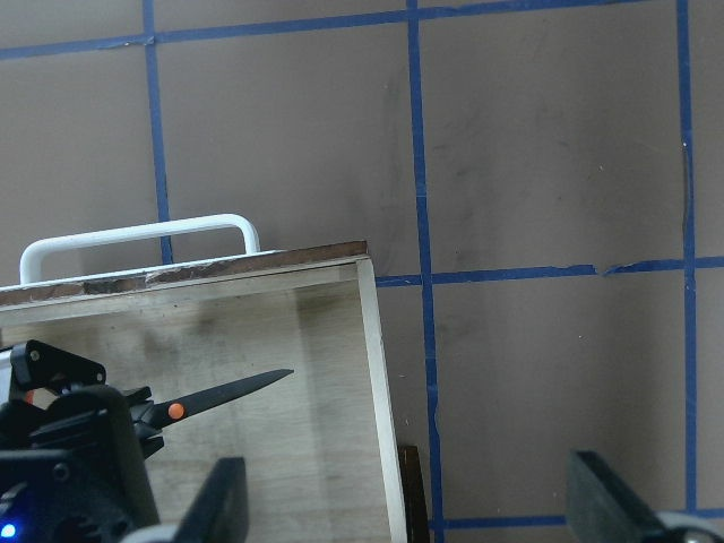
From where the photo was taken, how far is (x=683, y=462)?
1.603ft

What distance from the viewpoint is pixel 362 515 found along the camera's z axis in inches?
14.89

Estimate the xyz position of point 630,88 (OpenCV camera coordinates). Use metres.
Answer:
(0.233, -0.160, 0.465)

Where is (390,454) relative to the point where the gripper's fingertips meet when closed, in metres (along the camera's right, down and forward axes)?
(0.003, 0.059, 0.174)

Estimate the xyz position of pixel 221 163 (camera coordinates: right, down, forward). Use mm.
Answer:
(-138, -98, 490)

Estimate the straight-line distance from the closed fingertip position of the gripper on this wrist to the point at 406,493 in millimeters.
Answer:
274

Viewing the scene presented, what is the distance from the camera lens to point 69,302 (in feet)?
1.171

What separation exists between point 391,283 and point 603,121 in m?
0.239

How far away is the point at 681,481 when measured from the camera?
49.0cm

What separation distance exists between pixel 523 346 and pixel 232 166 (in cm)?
31.9

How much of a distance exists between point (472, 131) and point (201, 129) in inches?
9.85

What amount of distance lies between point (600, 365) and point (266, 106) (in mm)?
392

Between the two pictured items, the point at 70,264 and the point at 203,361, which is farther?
the point at 70,264

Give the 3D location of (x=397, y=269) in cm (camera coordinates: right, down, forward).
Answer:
(2.7, 0.1, 48.9)

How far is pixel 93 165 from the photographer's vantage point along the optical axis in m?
0.496

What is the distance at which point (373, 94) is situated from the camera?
0.477 meters

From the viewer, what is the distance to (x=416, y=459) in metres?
0.474

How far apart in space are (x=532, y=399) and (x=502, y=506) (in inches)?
4.25

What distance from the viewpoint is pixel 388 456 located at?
0.334m

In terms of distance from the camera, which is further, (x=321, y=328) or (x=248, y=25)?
(x=248, y=25)

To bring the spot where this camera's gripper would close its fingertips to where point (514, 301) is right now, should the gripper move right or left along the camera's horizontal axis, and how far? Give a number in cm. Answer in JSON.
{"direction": "right", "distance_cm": 12.4}

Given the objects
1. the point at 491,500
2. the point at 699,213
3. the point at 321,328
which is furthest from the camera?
the point at 491,500

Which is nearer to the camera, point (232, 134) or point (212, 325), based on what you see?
point (212, 325)

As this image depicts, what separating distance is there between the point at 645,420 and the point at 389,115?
37.0 centimetres

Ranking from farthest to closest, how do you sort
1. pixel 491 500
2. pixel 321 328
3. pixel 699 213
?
pixel 491 500, pixel 699 213, pixel 321 328

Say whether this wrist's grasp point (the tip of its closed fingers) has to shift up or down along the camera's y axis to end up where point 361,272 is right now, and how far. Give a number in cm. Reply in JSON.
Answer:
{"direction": "up", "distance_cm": 5.8}

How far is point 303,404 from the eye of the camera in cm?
38.4
